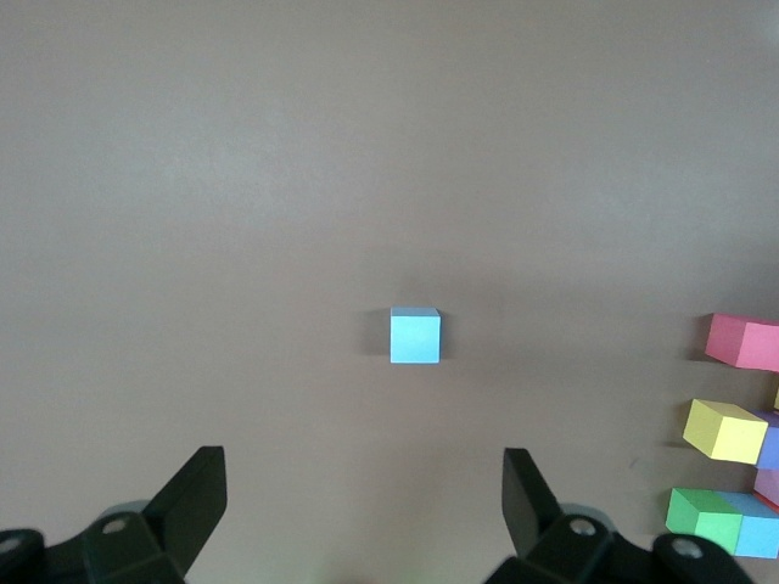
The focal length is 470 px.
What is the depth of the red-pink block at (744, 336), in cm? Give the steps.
Physical size ≈ 6.5 cm
Edge pixels: (741, 368), (747, 318)
Size in the image = √((747 − 741)² + (368 − 318)²) = 50 px
Depth = focal length × physical size / size in the image = 470 × 6.5 / 50 = 61.1 cm
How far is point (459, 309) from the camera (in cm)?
63.6
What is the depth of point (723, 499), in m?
0.665
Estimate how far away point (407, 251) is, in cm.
62.2
